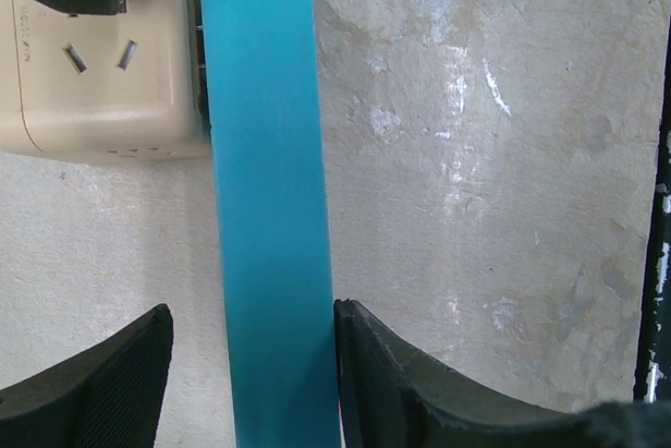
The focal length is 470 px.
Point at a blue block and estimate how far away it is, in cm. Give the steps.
Location: (258, 20)
Edge pixels: (219, 219), (325, 211)
Size in pixels = √((325 − 219)² + (219 − 211)²) = 106 px
Physical size ≈ 2.9 cm
Distance from the camera = focal length × physical size ÷ size in pixels = 470 × 2.9 ÷ 106 = 12.9 cm
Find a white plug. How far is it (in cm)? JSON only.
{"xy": [92, 92], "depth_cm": 11.9}
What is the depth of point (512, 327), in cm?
18.0
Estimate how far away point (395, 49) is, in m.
0.17
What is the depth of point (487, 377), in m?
0.18
